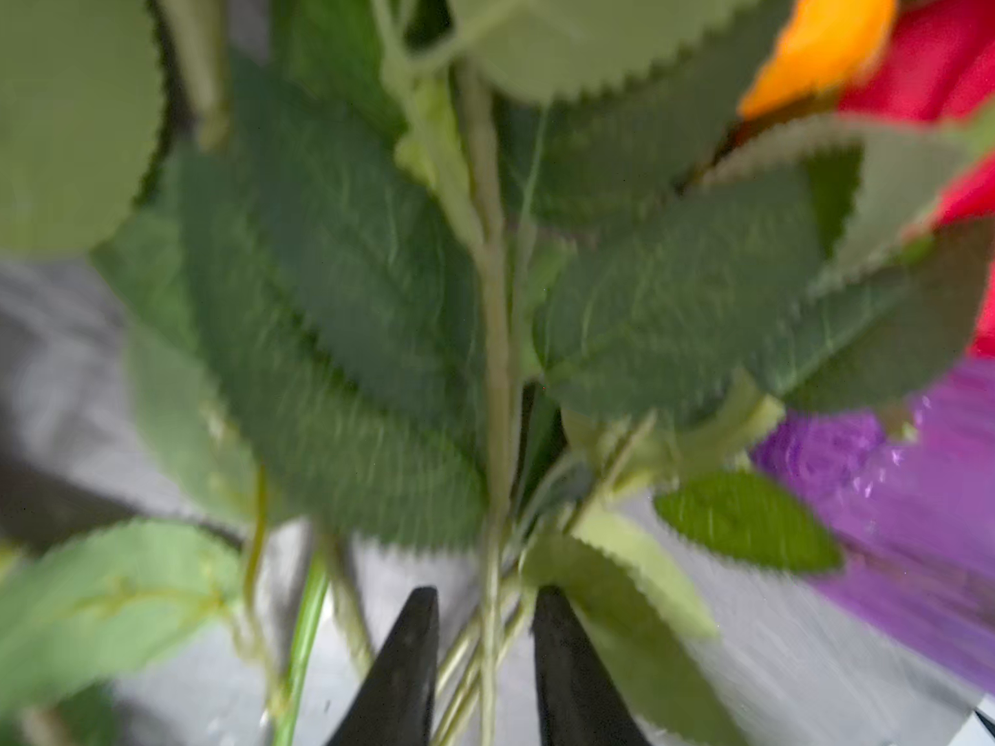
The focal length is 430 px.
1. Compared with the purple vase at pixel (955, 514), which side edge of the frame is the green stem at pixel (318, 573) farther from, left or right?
right
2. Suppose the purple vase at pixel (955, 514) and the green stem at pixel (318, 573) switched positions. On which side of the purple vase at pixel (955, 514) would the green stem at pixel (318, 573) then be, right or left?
right
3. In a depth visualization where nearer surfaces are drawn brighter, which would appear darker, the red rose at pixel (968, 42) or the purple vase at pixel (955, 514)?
the purple vase
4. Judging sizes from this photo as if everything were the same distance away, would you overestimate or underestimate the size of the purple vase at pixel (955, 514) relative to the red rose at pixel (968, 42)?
underestimate
